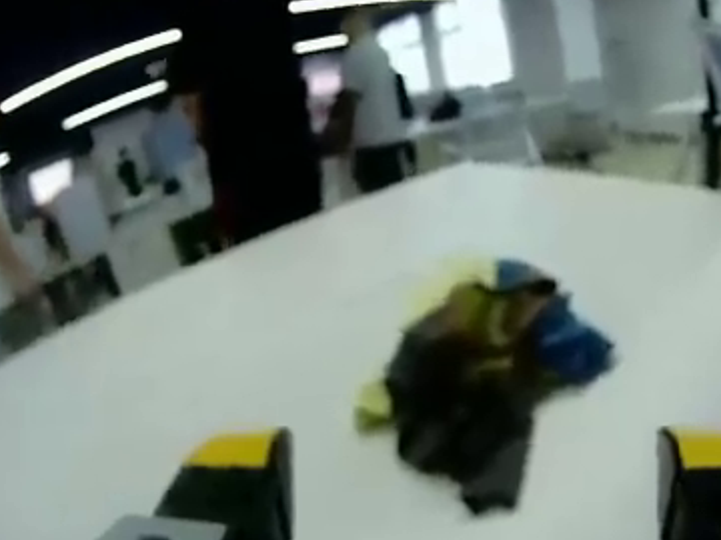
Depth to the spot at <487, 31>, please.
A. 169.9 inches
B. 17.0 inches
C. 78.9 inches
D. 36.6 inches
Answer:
A
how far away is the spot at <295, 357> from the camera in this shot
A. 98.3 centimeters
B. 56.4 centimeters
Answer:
B
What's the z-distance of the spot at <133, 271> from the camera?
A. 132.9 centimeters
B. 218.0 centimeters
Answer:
B
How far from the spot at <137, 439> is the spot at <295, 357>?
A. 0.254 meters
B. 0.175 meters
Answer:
A
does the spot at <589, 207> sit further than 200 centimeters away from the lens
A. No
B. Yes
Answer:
A
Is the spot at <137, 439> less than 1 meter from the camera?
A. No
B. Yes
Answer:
B
